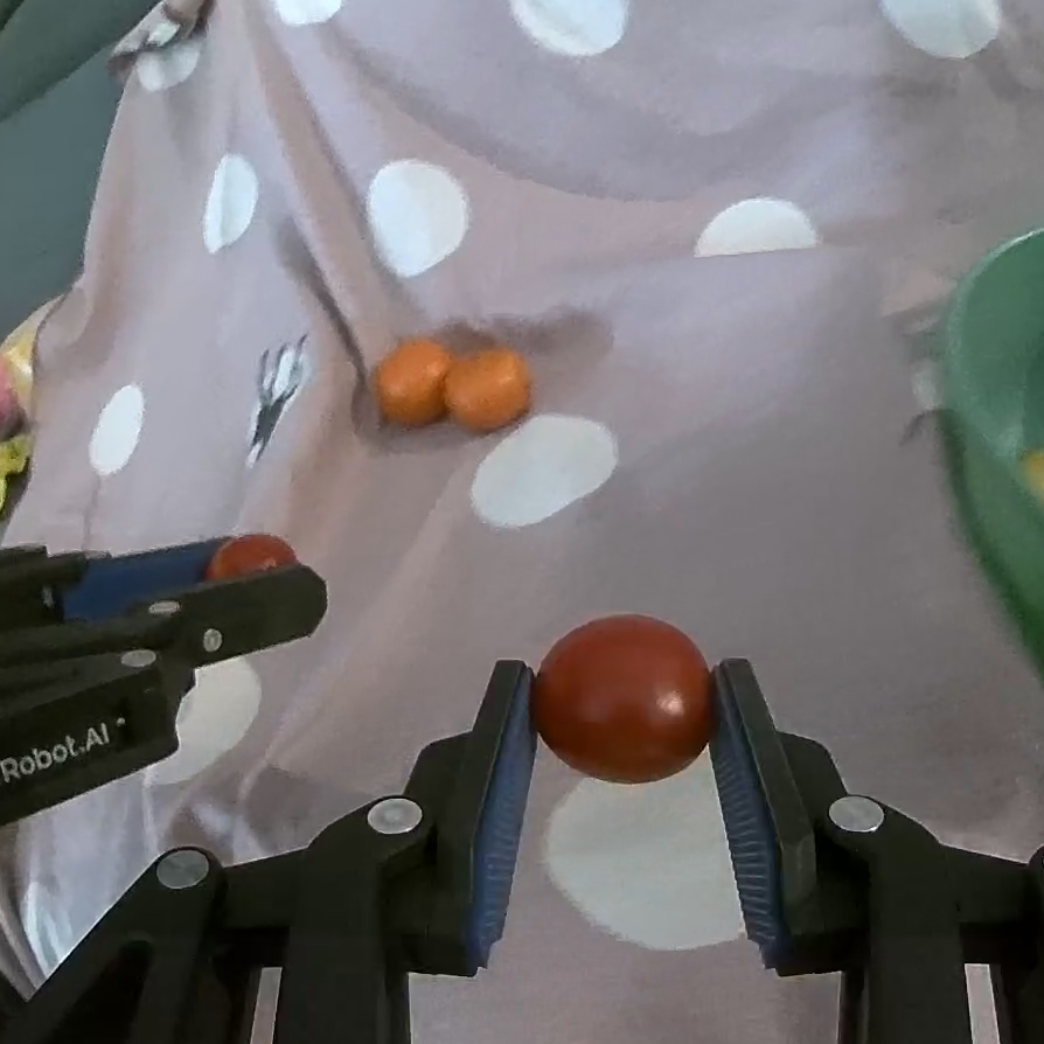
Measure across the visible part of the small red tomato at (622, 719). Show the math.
True size ≈ 2.8 cm
Edges: (622, 616), (622, 783)
Size in pixels = 783 − 616 = 167 px
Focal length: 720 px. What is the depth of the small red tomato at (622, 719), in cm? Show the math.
Distance from the camera = focal length × true size / size in pixels = 720 × 2.8 / 167 = 12.1 cm
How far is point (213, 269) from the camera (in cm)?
42.3
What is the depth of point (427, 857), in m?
0.08
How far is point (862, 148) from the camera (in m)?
0.34
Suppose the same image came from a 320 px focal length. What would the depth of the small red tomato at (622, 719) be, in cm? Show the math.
Distance from the camera = focal length × true size / size in pixels = 320 × 2.8 / 167 = 5.4 cm
